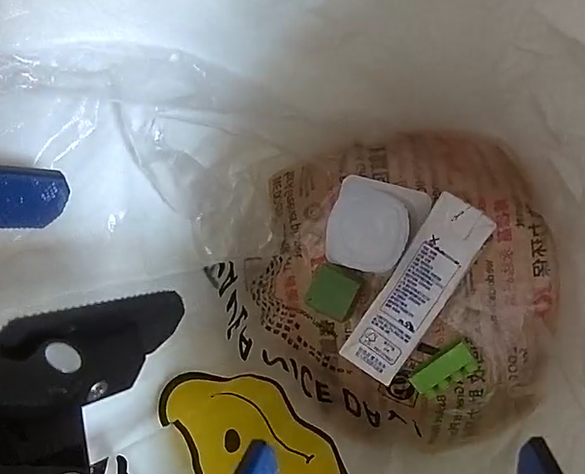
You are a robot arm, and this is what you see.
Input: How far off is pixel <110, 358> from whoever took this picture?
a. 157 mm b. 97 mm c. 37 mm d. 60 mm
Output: b
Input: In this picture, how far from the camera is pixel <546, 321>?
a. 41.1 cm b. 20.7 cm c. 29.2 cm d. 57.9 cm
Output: c
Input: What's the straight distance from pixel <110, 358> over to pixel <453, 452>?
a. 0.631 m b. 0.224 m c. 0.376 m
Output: b
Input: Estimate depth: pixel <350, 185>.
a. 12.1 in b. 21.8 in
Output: a
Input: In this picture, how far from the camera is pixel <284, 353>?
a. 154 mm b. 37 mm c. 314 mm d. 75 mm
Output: c
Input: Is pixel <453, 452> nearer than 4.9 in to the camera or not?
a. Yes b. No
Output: b
